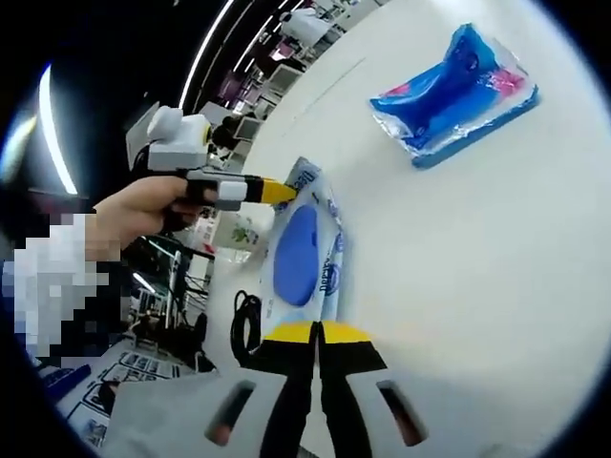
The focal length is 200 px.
Question: The spot at (203, 173) — depth? (in centimeters) Return JSON.
Answer: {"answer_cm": 19}

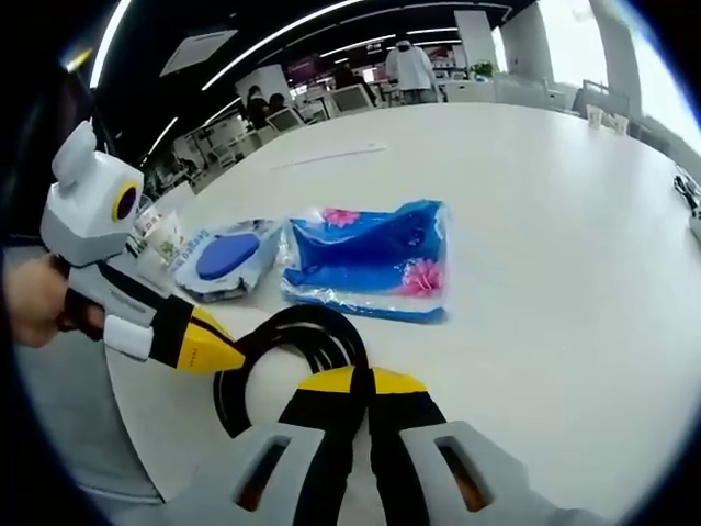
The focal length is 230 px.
Question: The spot at (363, 281) — depth? (in centimeters) Return JSON.
Answer: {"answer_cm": 17}

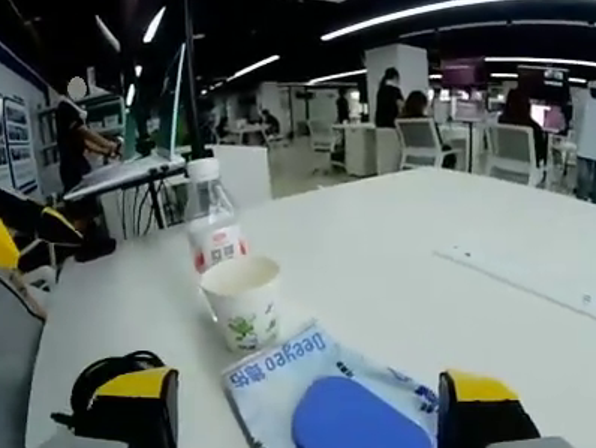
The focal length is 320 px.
Question: The spot at (408, 2) — depth? (in centimeters) Return JSON.
Answer: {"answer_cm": 336}

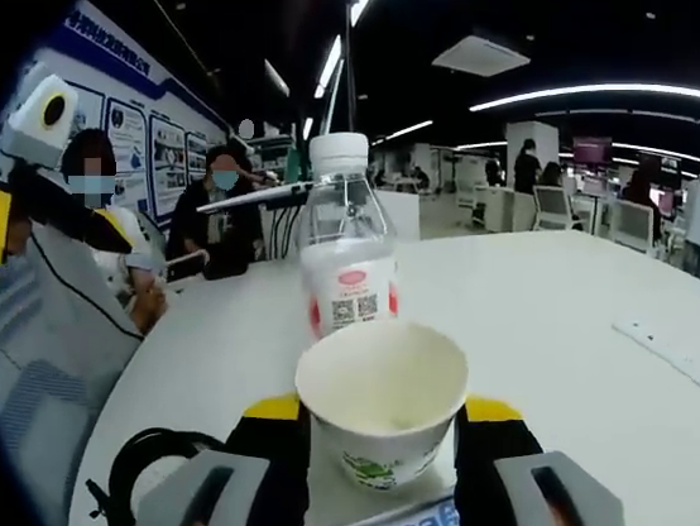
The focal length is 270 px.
Question: The spot at (177, 173) — depth? (in centimeters) Return JSON.
Answer: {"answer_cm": 270}

